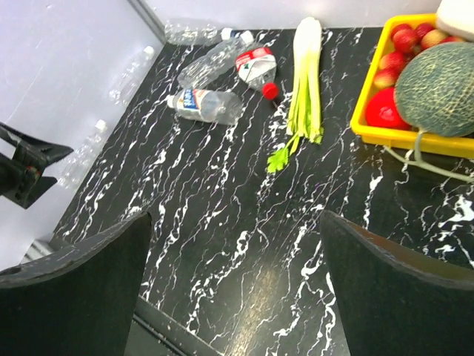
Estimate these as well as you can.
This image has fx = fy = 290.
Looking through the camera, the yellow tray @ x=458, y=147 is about 41.2 centimetres away.
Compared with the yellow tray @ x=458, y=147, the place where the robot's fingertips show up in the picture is lower.
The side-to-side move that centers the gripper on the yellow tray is 31.6 centimetres to the right.
